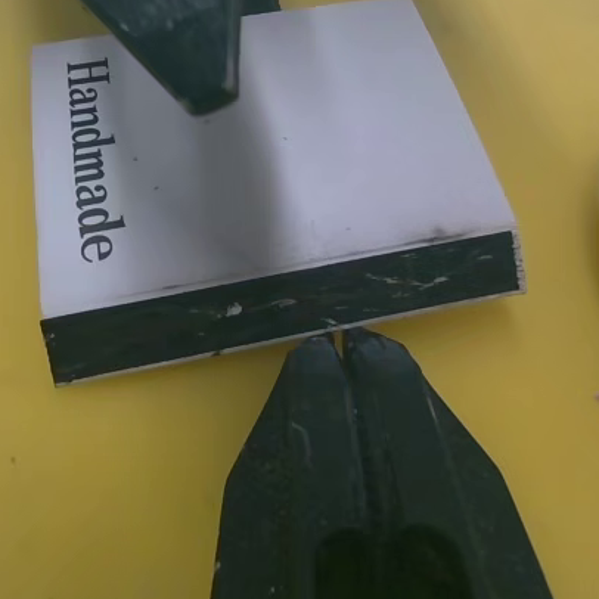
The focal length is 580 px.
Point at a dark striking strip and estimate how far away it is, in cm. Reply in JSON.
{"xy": [310, 301], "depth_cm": 9.9}
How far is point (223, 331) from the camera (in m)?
0.10
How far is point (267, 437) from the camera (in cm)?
7.3
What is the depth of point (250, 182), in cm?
10.8
